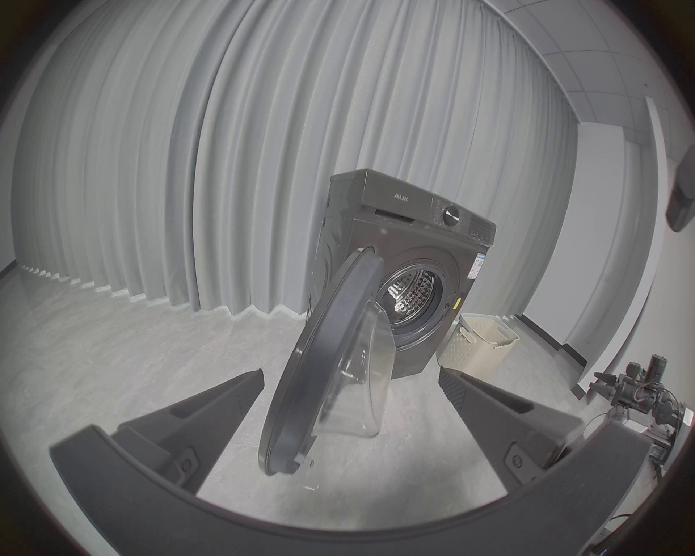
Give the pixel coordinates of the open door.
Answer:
[325,369]

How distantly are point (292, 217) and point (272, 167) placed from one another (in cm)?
26.9

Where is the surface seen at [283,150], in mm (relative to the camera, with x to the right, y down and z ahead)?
(-285, -586, 739)

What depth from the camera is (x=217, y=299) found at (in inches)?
39.59

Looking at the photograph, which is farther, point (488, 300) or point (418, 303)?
point (488, 300)

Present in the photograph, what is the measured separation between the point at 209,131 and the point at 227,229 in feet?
1.590

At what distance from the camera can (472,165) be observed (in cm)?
96.9

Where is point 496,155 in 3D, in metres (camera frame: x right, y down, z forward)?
(1.057, -0.856, 0.944)

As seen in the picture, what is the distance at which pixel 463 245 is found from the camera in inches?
23.26

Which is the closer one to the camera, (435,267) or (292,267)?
(435,267)

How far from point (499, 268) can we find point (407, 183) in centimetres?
160.2

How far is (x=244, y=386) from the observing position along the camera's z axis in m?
0.077

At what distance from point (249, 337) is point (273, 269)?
39.4 cm

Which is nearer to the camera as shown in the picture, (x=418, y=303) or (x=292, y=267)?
(x=418, y=303)

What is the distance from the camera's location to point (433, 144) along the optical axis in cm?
84.4

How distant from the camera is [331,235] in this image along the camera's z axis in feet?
2.132

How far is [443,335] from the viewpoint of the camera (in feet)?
2.678

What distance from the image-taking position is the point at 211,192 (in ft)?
2.456
